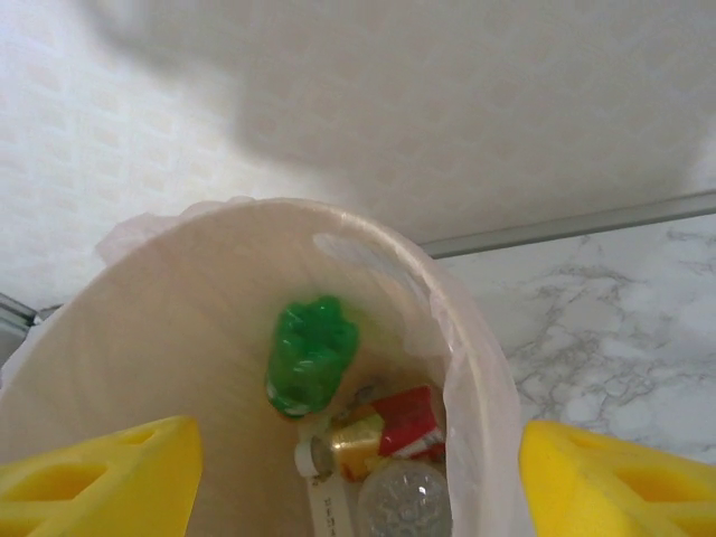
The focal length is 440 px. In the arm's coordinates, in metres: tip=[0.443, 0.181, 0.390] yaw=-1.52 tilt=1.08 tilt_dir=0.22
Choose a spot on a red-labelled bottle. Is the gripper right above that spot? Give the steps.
Red-labelled bottle: pixel (408, 420)
Going straight down, the gripper lands: below the picture
Offset right in the picture ~ -0.040 m
Offset up in the picture ~ 0.082 m
Picture right, in the arm's axes = (cos(yaw), sin(yaw)) = (cos(-1.52), sin(-1.52)) = (0.051, -0.999)
Picture up, in the arm's axes = (-sin(yaw), cos(yaw)) = (0.999, 0.051)
Move = offset right * picture right + offset up * picture up = -0.040 * (0.051, -0.999) + 0.082 * (0.999, 0.051) = (0.080, 0.044) m
Target = tip + move = (0.443, 0.181) + (0.080, 0.044) = (0.523, 0.225) m
Distance to move = sqrt(0.080**2 + 0.044**2) = 0.091 m
Lined up (within 0.02 m)? 0.091 >= 0.02, so no
